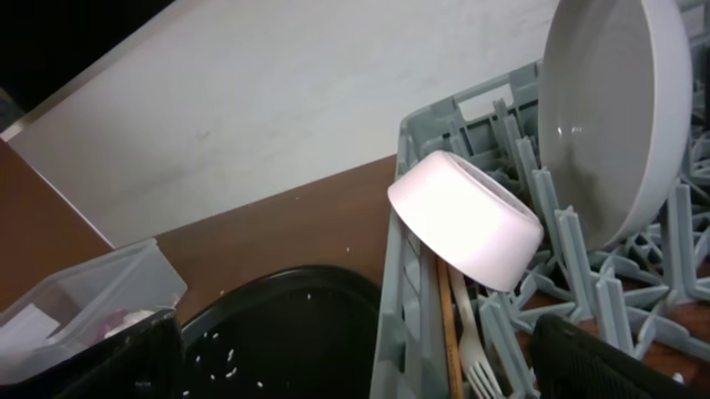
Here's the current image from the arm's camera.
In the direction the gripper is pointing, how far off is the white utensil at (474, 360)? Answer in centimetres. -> ~10.1cm
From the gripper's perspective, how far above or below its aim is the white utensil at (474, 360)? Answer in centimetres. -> down 12.6cm
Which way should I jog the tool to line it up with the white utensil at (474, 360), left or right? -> right
